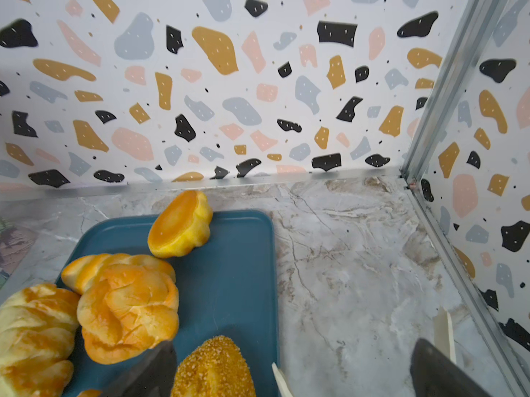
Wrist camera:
Moving straight along its axis, the tool tip reaches the level of the sesame loaf @ (211, 386) after 5.5 cm.
Lining up the fingers on the sesame loaf @ (211, 386) means moving them 6.5 cm left and 11.6 cm down.
